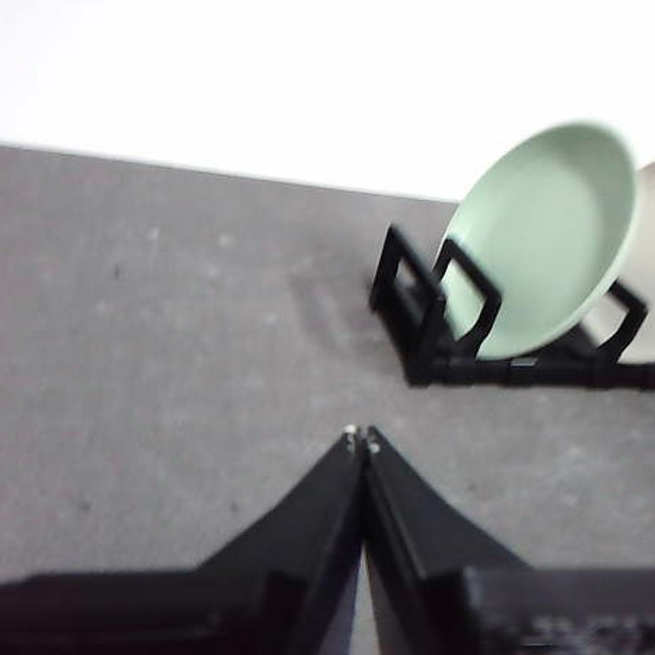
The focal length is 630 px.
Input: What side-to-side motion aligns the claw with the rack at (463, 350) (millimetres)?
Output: Roughly 78 millimetres right for the rack at (463, 350).
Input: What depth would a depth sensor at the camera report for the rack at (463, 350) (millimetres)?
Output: The depth is 484 millimetres.
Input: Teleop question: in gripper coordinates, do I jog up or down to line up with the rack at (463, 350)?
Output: You'd move down.
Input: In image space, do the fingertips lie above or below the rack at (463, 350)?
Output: In the image, the fingertips are below the rack at (463, 350).
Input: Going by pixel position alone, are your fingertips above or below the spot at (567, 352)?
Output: The fingertips appear below the spot at (567, 352) in the image.
